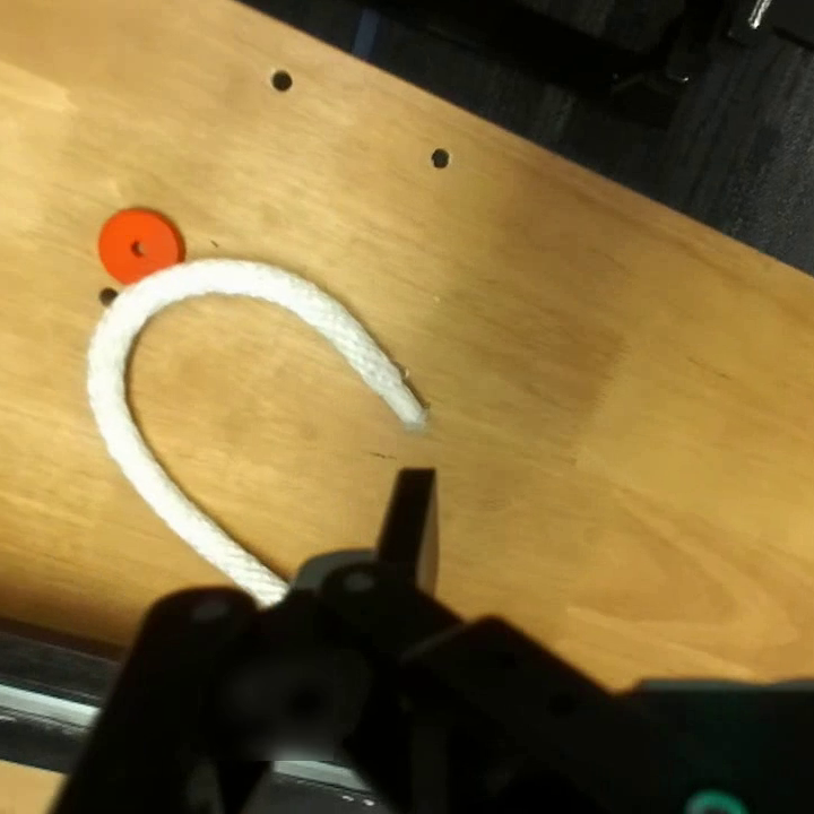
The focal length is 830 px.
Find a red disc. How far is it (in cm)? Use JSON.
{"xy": [141, 247], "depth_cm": 39.7}
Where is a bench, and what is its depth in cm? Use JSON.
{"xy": [743, 451], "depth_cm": 45.3}
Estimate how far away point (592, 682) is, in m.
0.089
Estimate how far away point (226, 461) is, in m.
0.429
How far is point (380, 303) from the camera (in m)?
0.414
